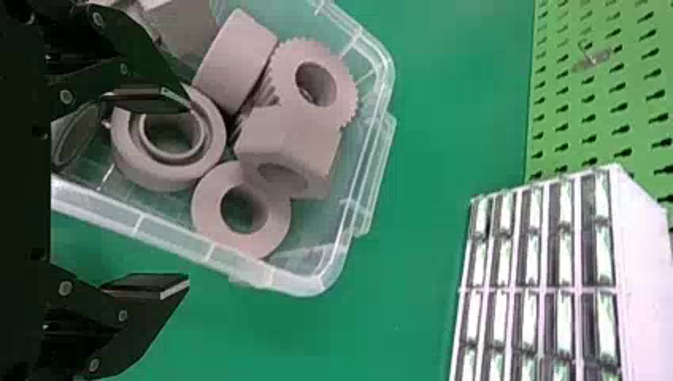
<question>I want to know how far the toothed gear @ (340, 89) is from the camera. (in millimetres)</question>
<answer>374 mm.</answer>
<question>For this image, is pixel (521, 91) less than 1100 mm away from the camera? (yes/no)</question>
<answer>Yes.</answer>
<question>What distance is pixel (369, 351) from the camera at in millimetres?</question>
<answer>441 mm.</answer>
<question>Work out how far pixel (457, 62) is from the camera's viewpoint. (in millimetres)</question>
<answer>694 mm.</answer>
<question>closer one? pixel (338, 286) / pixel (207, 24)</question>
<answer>Pixel (207, 24).</answer>
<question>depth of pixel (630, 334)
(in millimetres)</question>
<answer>354 mm.</answer>
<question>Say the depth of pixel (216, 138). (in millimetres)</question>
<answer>339 mm.</answer>
